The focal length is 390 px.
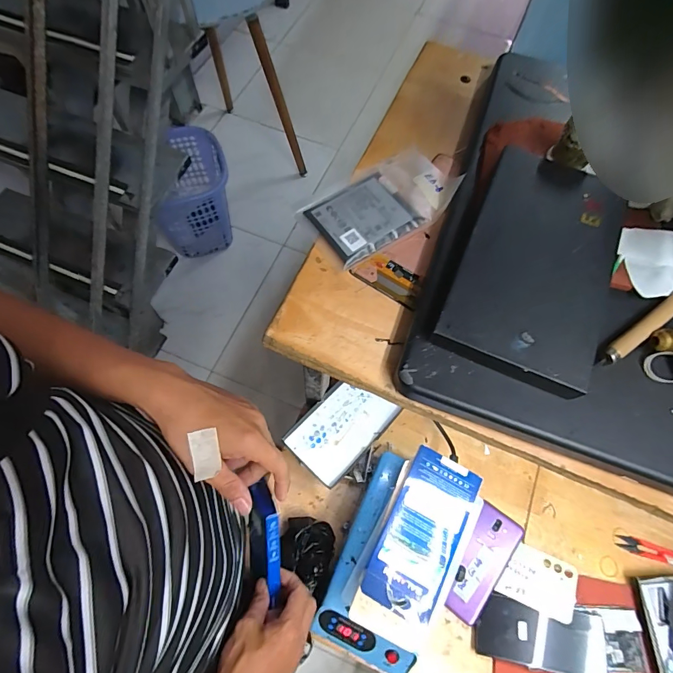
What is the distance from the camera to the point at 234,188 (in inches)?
67.10

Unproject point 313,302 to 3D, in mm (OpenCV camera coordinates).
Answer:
(-18, -27, 305)

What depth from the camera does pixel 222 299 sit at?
60.44 inches

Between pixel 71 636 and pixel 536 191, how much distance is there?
403mm

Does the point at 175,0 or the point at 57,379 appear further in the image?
the point at 175,0

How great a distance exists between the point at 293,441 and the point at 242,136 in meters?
1.691

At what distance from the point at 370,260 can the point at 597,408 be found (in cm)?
19.0

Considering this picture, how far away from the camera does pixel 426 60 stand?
412 millimetres

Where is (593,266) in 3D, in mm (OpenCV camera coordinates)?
(185, -50, 284)

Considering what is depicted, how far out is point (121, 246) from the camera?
3.669 ft

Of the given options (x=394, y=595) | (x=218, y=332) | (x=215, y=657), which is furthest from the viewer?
(x=218, y=332)

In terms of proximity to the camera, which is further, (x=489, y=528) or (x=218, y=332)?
(x=218, y=332)

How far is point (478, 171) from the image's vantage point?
1.061 ft

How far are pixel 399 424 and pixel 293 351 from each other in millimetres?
423

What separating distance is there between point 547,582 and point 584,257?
0.506 meters

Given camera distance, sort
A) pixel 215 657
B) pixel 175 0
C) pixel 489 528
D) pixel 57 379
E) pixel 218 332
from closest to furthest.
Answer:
pixel 57 379 → pixel 215 657 → pixel 489 528 → pixel 175 0 → pixel 218 332

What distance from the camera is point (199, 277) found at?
60.79 inches

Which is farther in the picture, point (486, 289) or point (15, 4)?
point (15, 4)

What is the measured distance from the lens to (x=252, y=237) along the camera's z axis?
1610 mm

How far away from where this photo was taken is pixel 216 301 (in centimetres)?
153.0

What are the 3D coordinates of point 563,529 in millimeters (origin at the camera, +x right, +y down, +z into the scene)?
(351, 298, 608)

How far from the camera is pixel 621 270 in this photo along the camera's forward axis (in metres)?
0.290

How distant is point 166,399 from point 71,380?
74 mm
